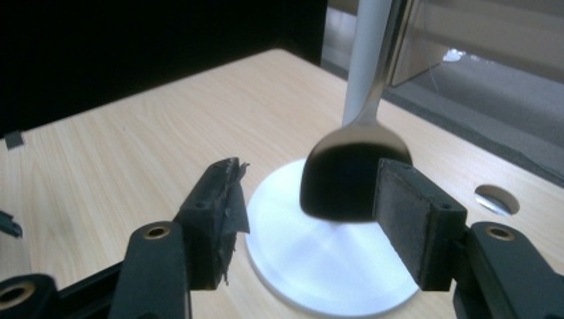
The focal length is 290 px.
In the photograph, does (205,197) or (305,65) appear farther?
(305,65)

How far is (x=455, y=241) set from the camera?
70mm

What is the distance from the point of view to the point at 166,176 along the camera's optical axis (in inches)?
15.54

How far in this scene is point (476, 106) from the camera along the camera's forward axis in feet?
5.187

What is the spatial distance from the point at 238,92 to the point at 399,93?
4.589 feet

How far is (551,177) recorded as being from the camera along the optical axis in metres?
1.205

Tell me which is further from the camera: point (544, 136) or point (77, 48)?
point (544, 136)

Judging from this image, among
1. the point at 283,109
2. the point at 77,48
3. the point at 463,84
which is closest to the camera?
the point at 283,109

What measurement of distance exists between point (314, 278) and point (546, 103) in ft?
6.570

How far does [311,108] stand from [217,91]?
7.35 inches

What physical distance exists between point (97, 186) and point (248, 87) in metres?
0.312

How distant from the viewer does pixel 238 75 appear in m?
0.602

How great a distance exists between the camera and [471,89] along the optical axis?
1.709 metres

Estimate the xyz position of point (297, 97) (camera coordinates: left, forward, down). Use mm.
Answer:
(-29, 536, -114)

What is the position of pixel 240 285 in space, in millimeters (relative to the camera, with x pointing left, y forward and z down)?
(41, 287, 125)

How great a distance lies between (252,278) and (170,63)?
42.99 inches

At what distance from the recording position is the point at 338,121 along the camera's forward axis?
0.484 m

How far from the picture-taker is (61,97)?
3.138ft

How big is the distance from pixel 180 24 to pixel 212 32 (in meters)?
0.150

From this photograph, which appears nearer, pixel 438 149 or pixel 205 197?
pixel 205 197

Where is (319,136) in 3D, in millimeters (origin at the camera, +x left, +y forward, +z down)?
(-60, 455, -36)

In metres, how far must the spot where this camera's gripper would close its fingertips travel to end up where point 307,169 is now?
0.087

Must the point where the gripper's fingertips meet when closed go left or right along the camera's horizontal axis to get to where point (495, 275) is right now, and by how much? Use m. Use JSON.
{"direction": "right", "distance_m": 0.031}

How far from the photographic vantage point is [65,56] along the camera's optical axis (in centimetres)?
90.7

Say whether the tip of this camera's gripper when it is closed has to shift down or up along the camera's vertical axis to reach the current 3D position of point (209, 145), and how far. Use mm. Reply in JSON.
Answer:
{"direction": "up", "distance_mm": 27}

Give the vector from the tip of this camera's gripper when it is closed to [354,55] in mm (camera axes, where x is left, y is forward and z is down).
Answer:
(-39, 78, -76)

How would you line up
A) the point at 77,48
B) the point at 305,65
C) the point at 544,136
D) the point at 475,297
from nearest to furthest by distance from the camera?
1. the point at 475,297
2. the point at 305,65
3. the point at 77,48
4. the point at 544,136
